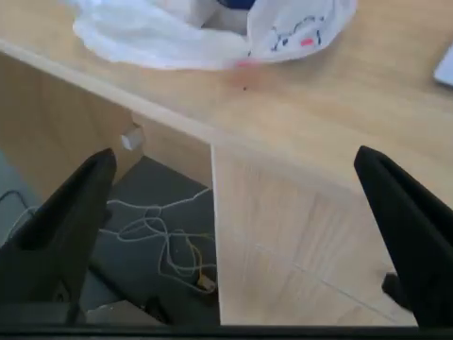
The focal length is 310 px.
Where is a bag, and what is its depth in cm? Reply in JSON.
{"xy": [196, 34], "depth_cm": 25.0}
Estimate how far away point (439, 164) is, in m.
0.217
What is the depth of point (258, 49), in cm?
23.8
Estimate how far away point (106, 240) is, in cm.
124.6
